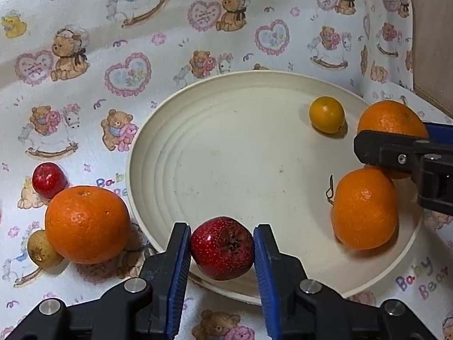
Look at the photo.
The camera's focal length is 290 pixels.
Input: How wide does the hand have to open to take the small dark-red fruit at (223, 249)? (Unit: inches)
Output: 1.0 inches
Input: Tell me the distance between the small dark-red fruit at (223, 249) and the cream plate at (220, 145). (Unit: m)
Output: 0.115 meters
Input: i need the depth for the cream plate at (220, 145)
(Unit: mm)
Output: 210 millimeters
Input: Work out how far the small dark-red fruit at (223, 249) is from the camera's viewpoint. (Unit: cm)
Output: 10.4 centimeters
